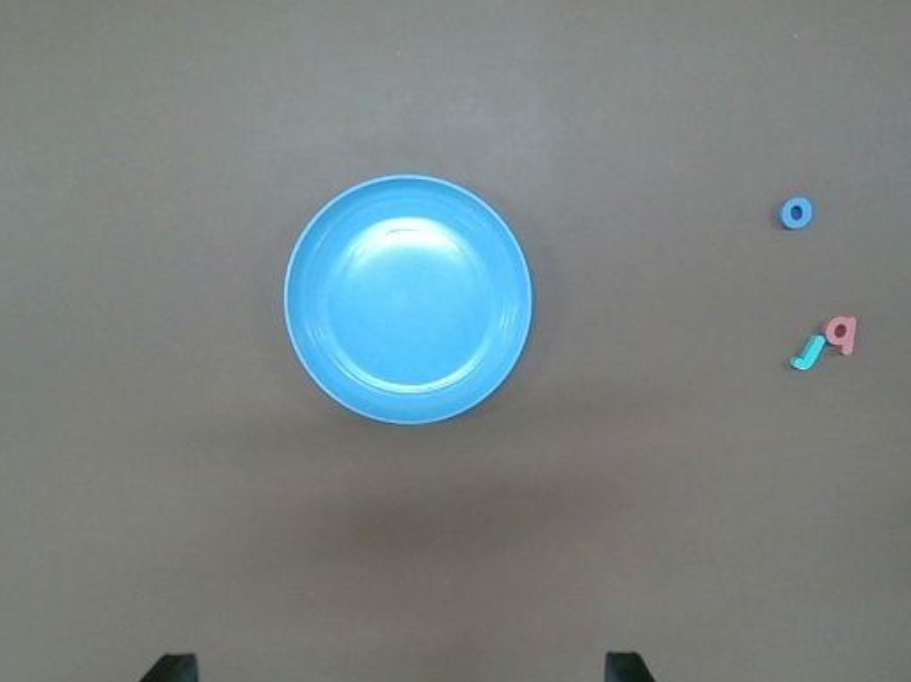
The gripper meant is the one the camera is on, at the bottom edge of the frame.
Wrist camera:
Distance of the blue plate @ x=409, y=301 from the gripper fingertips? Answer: 429 millimeters.
